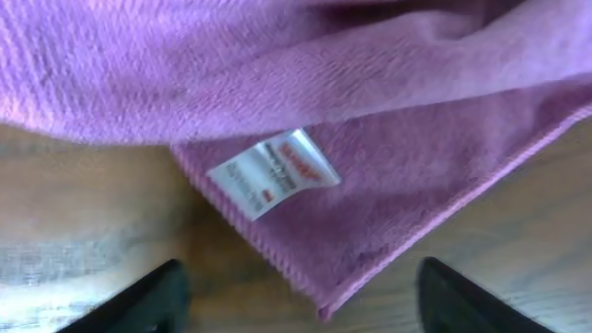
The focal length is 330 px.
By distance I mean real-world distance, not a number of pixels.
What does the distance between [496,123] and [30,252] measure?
0.541 ft

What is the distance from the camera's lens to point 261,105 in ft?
0.279

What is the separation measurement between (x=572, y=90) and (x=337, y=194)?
108 mm

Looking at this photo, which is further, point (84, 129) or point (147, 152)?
point (147, 152)

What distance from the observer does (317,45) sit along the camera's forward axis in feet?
0.292

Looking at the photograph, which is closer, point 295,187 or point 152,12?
point 152,12

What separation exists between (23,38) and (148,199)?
0.053 metres

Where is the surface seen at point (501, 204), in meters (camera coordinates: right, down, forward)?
(0.087, 0.016, 0.138)

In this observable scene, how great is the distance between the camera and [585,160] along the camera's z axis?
14.9cm

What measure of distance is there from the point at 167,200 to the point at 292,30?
65 millimetres

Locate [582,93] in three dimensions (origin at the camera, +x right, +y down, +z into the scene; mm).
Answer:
(117, -30, 132)

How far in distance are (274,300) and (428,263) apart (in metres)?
0.054

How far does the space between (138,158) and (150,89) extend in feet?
0.108

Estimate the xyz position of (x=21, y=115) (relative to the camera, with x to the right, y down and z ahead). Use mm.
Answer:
(-61, -11, 73)

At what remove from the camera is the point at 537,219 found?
0.142 meters

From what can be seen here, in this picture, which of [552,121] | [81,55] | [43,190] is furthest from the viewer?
[552,121]

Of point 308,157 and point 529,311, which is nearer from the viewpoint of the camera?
point 308,157

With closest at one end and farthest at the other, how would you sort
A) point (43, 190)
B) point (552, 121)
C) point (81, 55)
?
point (81, 55), point (43, 190), point (552, 121)

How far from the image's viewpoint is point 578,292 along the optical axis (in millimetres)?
147

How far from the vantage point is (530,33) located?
0.340 ft

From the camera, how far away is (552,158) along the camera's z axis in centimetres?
14.5

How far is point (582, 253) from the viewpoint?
0.148m

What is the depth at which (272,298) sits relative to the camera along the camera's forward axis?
0.114 metres
